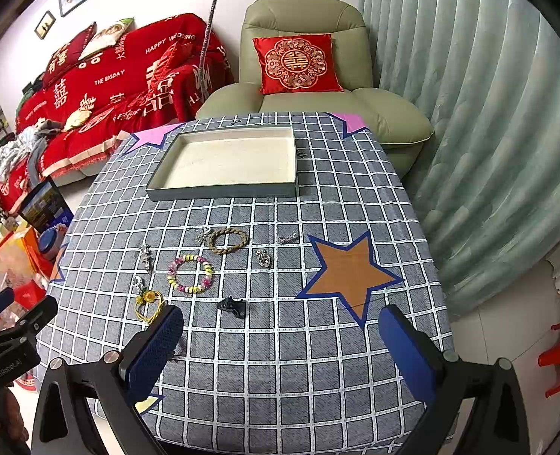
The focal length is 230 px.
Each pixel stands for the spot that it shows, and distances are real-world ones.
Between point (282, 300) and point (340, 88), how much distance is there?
43.53 inches

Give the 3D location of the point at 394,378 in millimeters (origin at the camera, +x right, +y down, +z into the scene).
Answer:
(148, 193, 225)

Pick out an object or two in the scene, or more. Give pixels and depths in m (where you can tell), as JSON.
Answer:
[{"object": "black hair clip", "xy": [233, 307], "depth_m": 0.284}, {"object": "braided bracelet", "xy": [228, 241]}, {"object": "checked tablecloth", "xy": [286, 361], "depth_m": 0.249}, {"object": "shallow tray", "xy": [226, 191], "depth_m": 0.397}, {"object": "pastel bead bracelet", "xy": [190, 273]}]

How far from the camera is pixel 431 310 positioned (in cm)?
27.3

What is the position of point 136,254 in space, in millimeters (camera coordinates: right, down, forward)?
(-249, 43, 344)

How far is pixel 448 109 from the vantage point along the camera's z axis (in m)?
0.65

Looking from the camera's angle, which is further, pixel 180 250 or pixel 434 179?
pixel 434 179

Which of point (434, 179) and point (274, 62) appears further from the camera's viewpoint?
point (274, 62)

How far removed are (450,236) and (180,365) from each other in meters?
0.93

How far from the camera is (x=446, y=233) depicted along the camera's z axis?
73.9cm

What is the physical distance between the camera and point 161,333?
86 millimetres

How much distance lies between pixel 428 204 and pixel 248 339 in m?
0.96

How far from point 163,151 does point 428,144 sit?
3.306ft

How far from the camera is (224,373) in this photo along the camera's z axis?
0.783ft

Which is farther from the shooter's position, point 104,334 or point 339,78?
point 339,78

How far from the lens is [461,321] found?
74.2cm

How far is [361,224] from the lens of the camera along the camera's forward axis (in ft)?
1.23

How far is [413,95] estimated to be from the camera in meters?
0.90
